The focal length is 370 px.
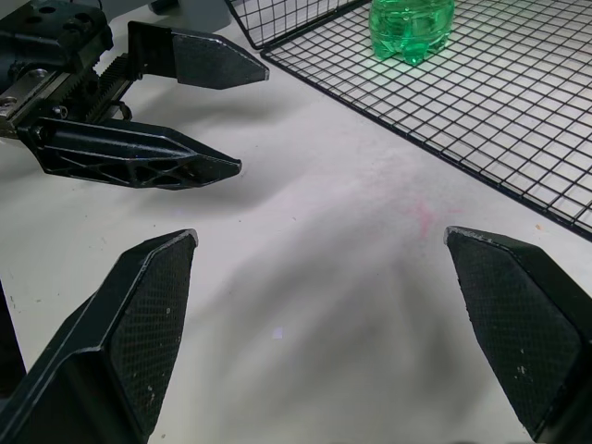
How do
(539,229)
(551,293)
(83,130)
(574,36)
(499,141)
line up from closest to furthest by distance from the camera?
(551,293)
(83,130)
(539,229)
(499,141)
(574,36)

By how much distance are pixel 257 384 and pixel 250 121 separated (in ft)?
0.585

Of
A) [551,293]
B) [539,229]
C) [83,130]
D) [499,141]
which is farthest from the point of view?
[499,141]

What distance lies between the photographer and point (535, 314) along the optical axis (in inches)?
2.64

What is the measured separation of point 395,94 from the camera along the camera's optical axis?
26.0 centimetres

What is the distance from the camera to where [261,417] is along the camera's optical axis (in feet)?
0.449

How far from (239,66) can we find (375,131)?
0.096m

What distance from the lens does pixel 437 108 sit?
24.3cm

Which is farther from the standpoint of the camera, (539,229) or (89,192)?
(89,192)

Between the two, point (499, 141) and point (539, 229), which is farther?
point (499, 141)

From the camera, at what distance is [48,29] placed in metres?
0.142

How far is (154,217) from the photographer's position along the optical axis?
21.2 centimetres

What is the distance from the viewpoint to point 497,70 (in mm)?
260

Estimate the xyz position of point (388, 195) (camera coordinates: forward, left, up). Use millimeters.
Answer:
(200, -54, 13)

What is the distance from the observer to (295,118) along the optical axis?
25.6 cm

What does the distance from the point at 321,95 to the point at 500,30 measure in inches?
6.39

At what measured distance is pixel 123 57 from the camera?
0.189 metres

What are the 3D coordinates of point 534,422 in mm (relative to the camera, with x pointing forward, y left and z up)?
(68, -46, -38)

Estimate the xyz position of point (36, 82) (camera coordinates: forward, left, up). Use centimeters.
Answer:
(13.8, 9.7, 5.2)

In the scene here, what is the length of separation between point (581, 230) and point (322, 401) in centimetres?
14.3

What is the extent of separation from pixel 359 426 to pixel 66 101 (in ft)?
0.563

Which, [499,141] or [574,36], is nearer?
[499,141]

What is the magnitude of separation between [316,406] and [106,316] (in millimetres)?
101
